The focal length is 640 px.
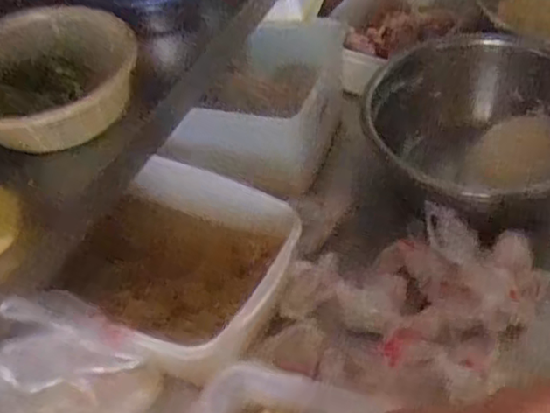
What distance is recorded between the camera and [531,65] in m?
0.86

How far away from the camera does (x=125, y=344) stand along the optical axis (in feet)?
2.13

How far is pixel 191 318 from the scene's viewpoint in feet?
2.43

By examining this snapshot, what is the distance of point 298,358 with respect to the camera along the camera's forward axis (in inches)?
27.96

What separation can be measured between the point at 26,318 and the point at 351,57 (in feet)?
1.98

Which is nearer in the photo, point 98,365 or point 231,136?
point 98,365

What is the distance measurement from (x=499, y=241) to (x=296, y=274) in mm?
240

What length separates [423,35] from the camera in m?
1.04

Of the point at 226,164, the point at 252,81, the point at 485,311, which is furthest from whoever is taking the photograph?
the point at 252,81

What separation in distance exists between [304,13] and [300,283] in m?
0.39

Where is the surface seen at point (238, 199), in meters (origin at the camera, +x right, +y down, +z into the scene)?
(-0.043, -0.007, 0.790)

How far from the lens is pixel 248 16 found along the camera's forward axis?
36.02 inches

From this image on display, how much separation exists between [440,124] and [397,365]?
0.42 metres

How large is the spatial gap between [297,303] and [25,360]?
0.945ft

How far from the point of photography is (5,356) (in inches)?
21.85

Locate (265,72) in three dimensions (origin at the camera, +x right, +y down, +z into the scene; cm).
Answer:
(-1.2, -20.0, 99.6)

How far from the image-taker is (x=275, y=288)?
690 millimetres

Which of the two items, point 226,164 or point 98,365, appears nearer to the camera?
point 98,365

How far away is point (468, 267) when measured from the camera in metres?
0.68

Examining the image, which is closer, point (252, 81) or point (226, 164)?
point (226, 164)

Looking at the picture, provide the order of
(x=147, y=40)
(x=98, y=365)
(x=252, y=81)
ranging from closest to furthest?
1. (x=98, y=365)
2. (x=147, y=40)
3. (x=252, y=81)

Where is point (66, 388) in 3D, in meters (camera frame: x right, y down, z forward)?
(-0.184, 0.164, 0.585)

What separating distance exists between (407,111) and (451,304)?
34.9 centimetres
